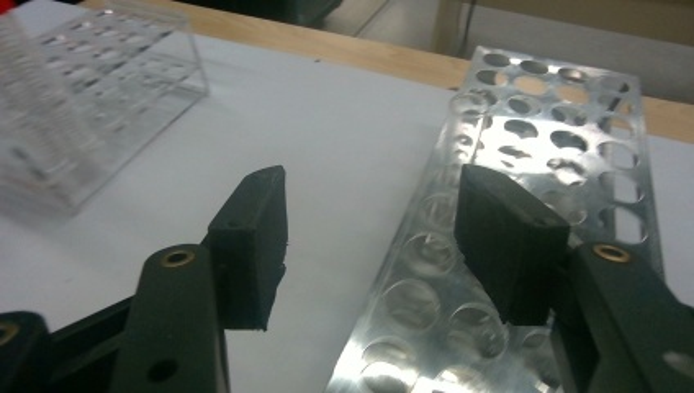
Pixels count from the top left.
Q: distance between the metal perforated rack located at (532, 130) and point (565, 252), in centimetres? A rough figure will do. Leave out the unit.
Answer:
14
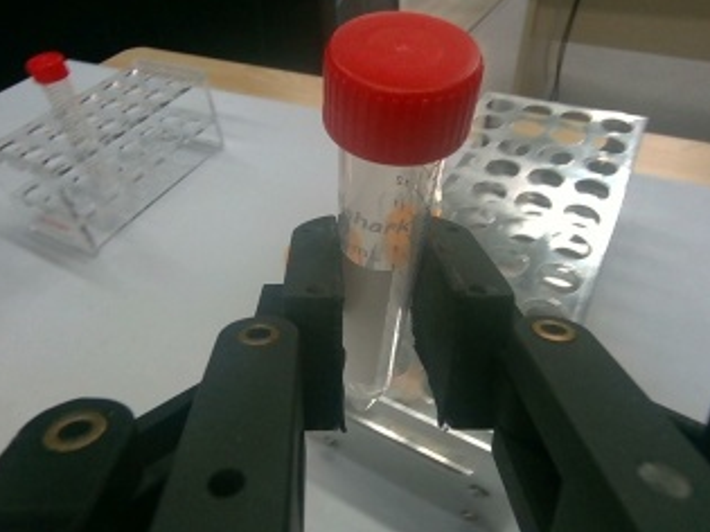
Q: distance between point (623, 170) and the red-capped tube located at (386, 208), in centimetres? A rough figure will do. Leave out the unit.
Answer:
24
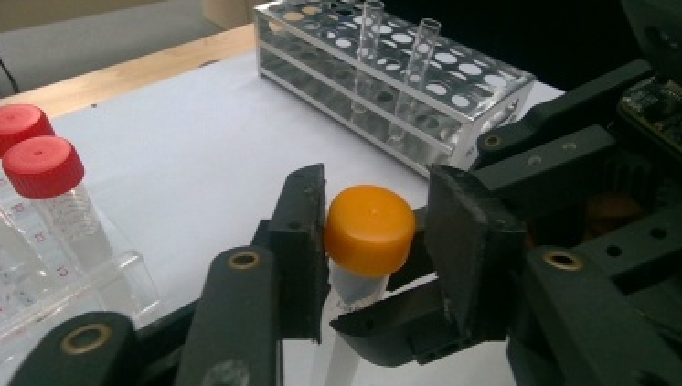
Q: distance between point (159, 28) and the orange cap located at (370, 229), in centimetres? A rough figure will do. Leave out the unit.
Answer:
234
